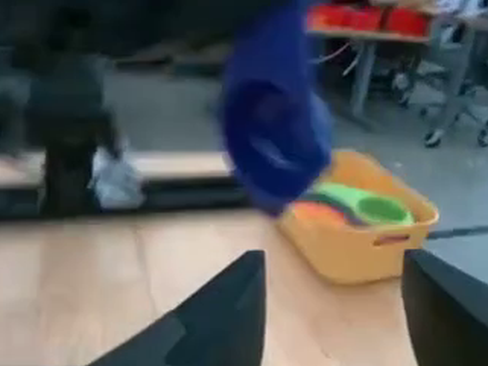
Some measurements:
- fingertip-to-yellow basket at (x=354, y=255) lateral offset (millimeters; use signs: + is left): -61
- gripper approach distance the yellow basket (millimeters): 352
